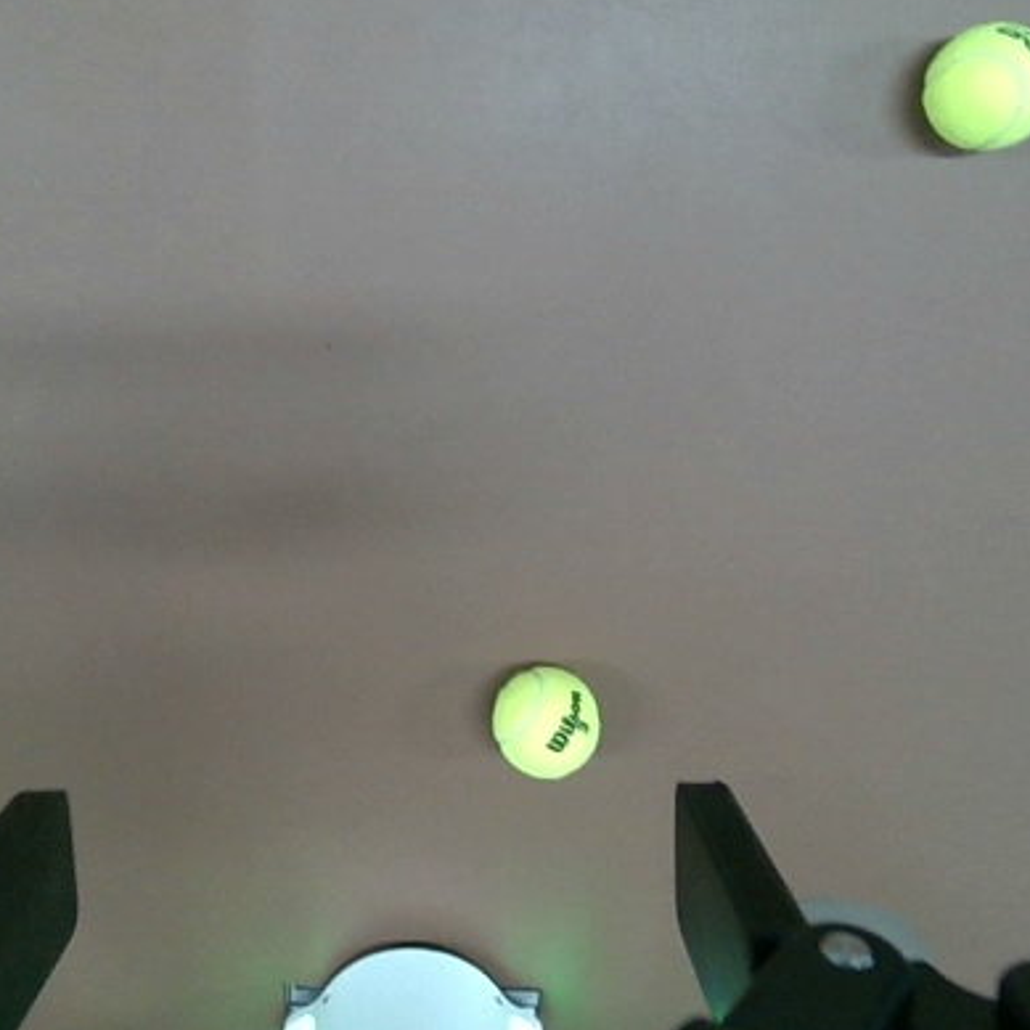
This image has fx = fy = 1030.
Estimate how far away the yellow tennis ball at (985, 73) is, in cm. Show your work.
Actual span ≈ 6.5 cm
Edges: (964, 32), (1019, 140)
Span in pixels = √((1019 − 964)² + (140 − 32)²) = 121 px
Distance from the camera = focal length × actual span / span in pixels = 1030 × 6.5 / 121 = 55.3 cm
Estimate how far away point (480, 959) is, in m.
0.746
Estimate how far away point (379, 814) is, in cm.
71.5
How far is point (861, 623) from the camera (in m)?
0.673
